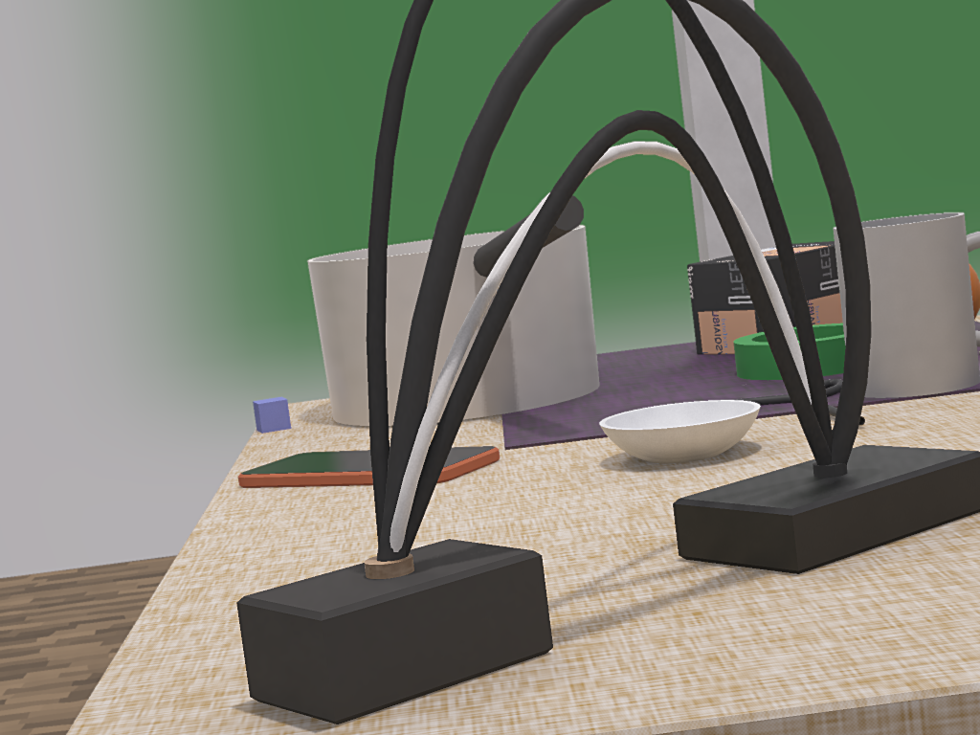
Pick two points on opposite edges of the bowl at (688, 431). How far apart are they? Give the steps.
Real size ≈ 7.5 cm
Opposite edges: (613, 441), (752, 423)
Size in pixels = √((752 - 613)² + (441 - 423)²) = 140 px
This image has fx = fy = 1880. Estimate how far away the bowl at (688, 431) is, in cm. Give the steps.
Distance = focal length · real size / size in pixels = 1880 · 7.5 / 140 = 100.7 cm
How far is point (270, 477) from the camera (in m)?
1.09
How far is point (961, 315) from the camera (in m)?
1.12
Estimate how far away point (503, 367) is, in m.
1.26
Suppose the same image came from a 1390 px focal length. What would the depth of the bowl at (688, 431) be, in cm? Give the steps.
Distance = focal length · real size / size in pixels = 1390 · 7.5 / 140 = 74.5 cm
